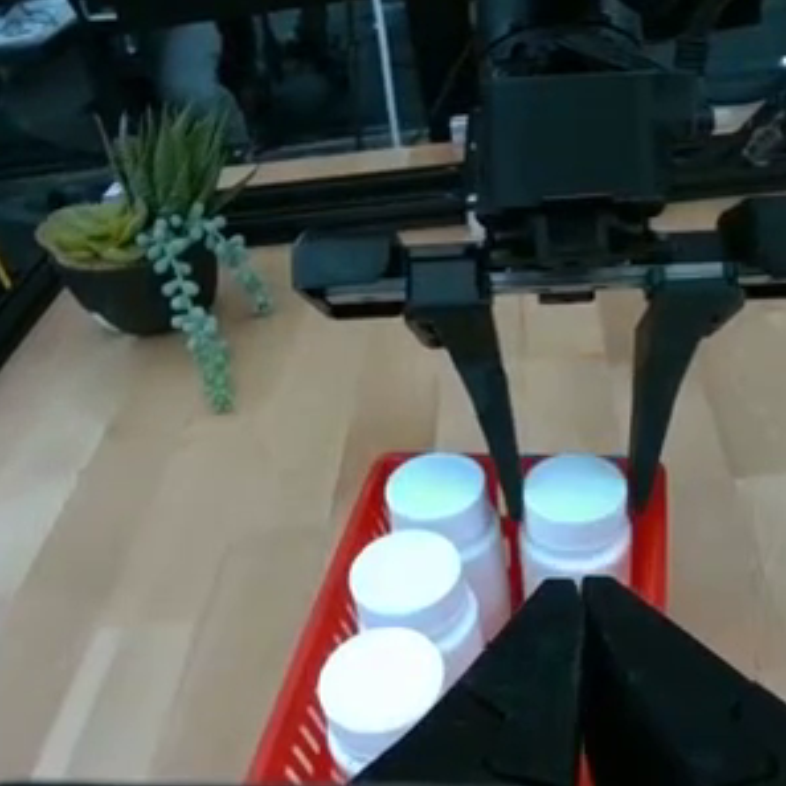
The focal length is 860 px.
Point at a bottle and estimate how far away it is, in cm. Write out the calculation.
Position in the image: (575, 535)
Endpoints: (522, 528), (624, 516)
Apparent size = √((624 − 522)² + (528 − 516)²) = 103 px
True size ≈ 3.5 cm
Distance = focal length × true size / apparent size = 860 × 3.5 / 103 = 29.2 cm
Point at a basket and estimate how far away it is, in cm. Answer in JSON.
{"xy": [292, 760], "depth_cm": 25.2}
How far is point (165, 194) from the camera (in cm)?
51.9
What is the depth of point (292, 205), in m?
0.651
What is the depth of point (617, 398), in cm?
45.2
